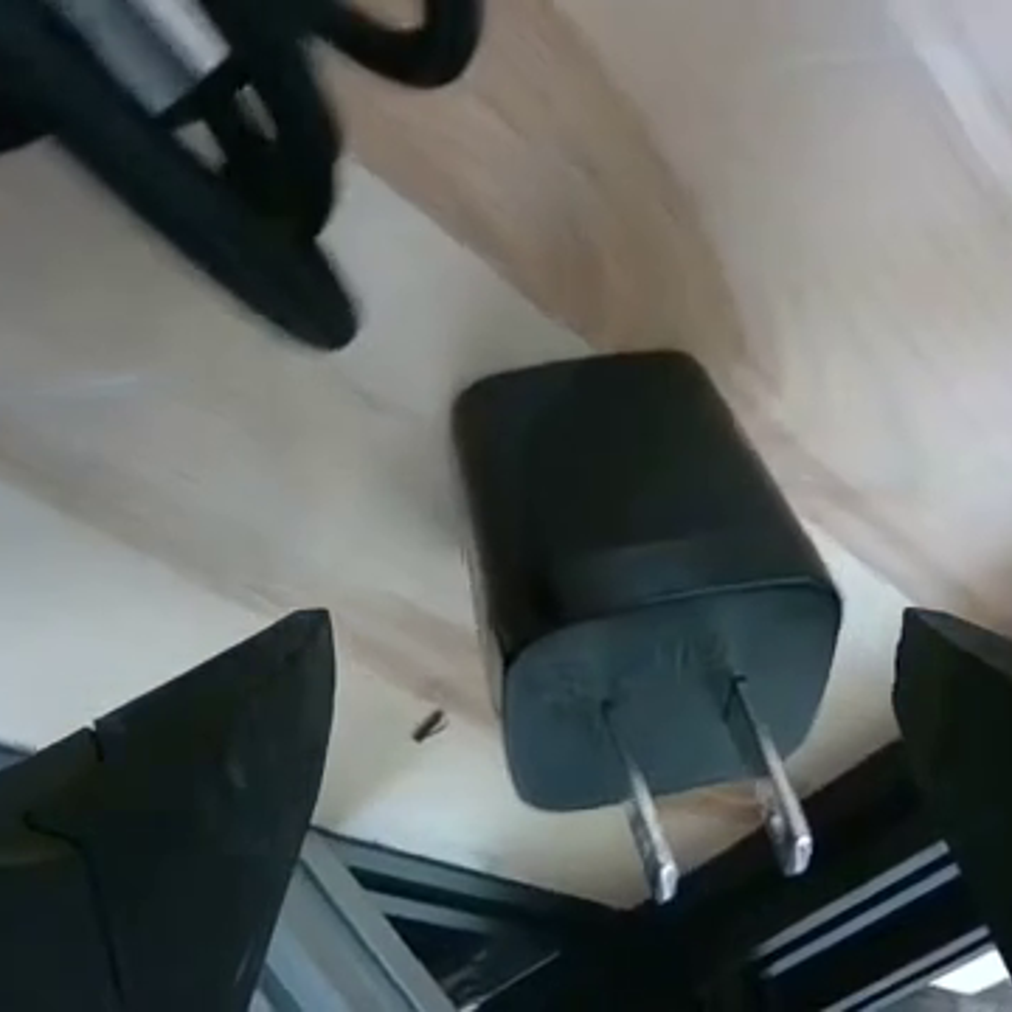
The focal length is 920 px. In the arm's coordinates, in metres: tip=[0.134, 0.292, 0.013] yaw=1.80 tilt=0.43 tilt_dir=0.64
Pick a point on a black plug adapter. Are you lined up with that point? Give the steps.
Black plug adapter: pixel (636, 608)
Spot straight below the gripper: (639, 658)
Offset right in the image ~ -0.005 m
Offset up in the image ~ 0.026 m
Image right, in the arm's axes = (cos(yaw), sin(yaw)) = (cos(1.80), sin(1.80)) = (-0.227, 0.974)
Image up, in the arm's axes = (-sin(yaw), cos(yaw)) = (-0.974, -0.227)
Move = offset right * image right + offset up * image up = -0.005 * (-0.227, 0.974) + 0.026 * (-0.974, -0.227) = (-0.024, -0.011) m
New position = tip + move = (0.134, 0.292) + (-0.024, -0.011) = (0.110, 0.281) m
Length of the move = sqrt((-0.024)**2 + (-0.011)**2) = 0.026 m
Lined up (within 0.02 m)? 0.026 >= 0.02, so no
